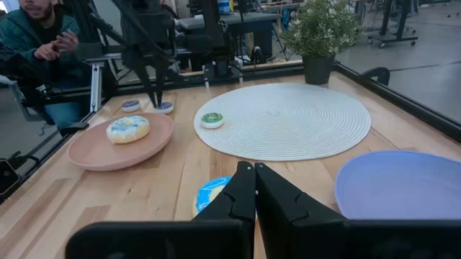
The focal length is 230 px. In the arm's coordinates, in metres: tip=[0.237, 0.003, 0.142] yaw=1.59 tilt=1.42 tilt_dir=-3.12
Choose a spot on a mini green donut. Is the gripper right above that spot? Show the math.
Mini green donut: pixel (212, 119)
Spot straight below the gripper: below the image
Offset right in the image ≈ -0.056 m
Offset up in the image ≈ 0.360 m
Image right, in the arm's axes = (cos(yaw), sin(yaw)) = (cos(1.59), sin(1.59)) = (-0.019, 1.000)
Image up, in the arm's axes = (-sin(yaw), cos(yaw)) = (-1.000, -0.019)
Move = offset right * image right + offset up * image up = -0.056 * (-0.019, 1.000) + 0.360 * (-1.000, -0.019) = (-0.359, -0.063) m
Target = tip + move = (0.237, 0.003) + (-0.359, -0.063) = (-0.122, -0.060) m
Distance to move = sqrt((-0.359)^2 + (-0.063)^2) = 0.364 m
Lined up (within 0.02 m)? 0.364 >= 0.02, so no
